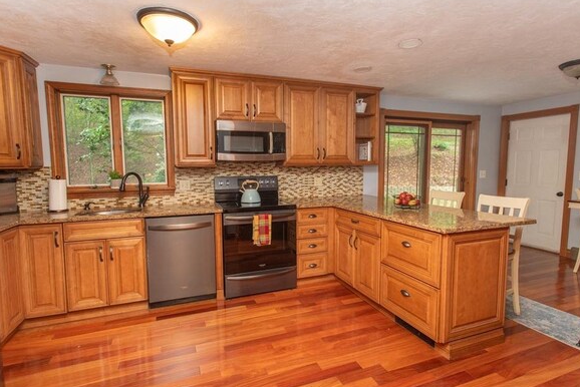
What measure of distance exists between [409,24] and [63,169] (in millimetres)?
3265

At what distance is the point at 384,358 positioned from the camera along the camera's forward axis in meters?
2.07

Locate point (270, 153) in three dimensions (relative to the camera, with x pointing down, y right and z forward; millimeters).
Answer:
(-424, -211, 3237)

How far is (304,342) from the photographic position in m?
2.25

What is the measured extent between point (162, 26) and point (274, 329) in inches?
89.8

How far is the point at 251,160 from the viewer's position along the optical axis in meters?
3.21

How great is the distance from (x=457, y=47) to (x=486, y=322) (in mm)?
2087

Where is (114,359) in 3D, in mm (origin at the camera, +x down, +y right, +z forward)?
(1123, -1187, 2071)

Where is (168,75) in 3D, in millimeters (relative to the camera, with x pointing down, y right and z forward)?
(-1230, -1273, 3146)

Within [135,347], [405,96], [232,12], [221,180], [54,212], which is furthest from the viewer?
[405,96]

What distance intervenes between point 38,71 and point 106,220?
1.56 metres

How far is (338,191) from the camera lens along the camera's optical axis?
397 centimetres

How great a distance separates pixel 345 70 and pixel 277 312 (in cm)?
240

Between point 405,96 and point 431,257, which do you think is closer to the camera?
point 431,257

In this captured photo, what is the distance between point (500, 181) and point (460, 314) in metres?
3.74

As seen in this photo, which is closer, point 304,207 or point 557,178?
point 304,207

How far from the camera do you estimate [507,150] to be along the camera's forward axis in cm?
484

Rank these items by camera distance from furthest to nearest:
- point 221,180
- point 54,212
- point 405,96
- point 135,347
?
1. point 405,96
2. point 221,180
3. point 54,212
4. point 135,347

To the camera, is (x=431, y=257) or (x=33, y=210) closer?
(x=431, y=257)

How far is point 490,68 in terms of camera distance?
9.74ft

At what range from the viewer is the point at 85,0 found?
5.54 feet

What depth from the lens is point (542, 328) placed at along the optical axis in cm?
241

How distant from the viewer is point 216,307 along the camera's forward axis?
9.25 ft
